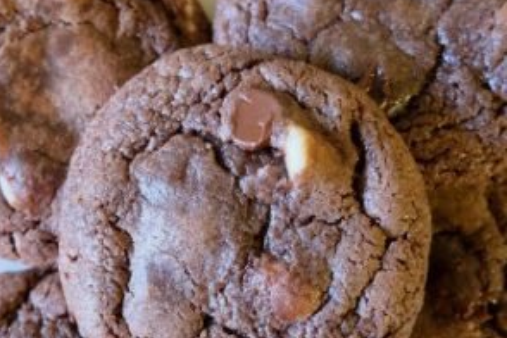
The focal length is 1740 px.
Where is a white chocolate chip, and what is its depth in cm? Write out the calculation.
Position in the image: (297, 150)
Endpoints: (295, 178), (297, 125)
Span in pixels = √((297 − 295)² + (178 − 125)²) = 53 px
Real span ≈ 1.1 cm
Distance = focal length × real span / span in pixels = 1740 × 1.1 / 53 = 36.1 cm
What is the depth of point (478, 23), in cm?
37.3
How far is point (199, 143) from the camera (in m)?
0.357
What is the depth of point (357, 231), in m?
0.351
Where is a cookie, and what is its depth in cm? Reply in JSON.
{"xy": [245, 233], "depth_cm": 35.2}
